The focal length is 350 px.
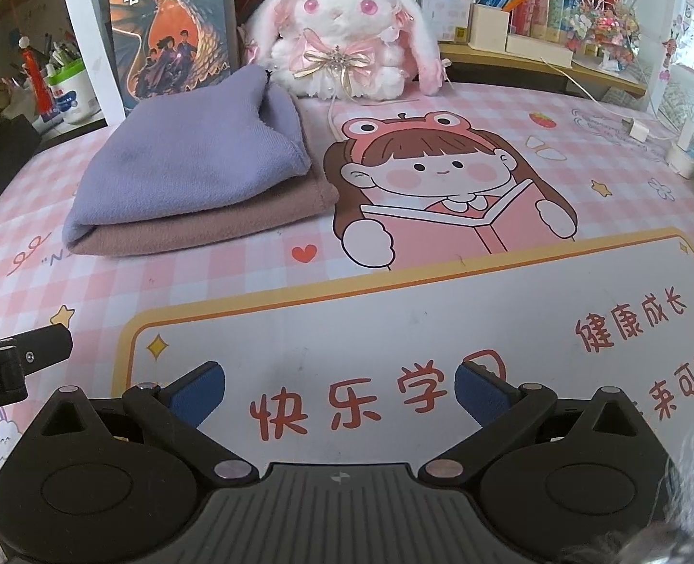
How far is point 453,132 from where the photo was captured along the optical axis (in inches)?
13.17

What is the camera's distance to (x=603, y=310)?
20.0cm

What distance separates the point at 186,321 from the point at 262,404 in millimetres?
73

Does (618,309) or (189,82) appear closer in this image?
(618,309)

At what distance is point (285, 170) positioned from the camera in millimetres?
207

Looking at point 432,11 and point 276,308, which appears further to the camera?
point 432,11

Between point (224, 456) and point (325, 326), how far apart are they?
0.461ft

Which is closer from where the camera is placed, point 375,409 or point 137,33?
point 375,409

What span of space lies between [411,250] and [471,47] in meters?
0.414

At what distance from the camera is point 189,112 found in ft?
0.883

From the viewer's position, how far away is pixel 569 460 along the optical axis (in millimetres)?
52

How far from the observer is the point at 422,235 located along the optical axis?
0.243 meters

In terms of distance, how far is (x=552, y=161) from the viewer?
309 millimetres

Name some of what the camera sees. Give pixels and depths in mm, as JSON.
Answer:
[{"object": "purple cloth", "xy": [191, 155], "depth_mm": 221}, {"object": "rabbit", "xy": [345, 35], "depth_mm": 317}]

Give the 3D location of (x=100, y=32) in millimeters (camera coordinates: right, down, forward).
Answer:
(-310, -318, 290)

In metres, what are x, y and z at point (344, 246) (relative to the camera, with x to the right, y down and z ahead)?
(-0.002, -0.023, 0.237)

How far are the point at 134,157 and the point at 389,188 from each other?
19.8 centimetres

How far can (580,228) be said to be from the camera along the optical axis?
248 mm
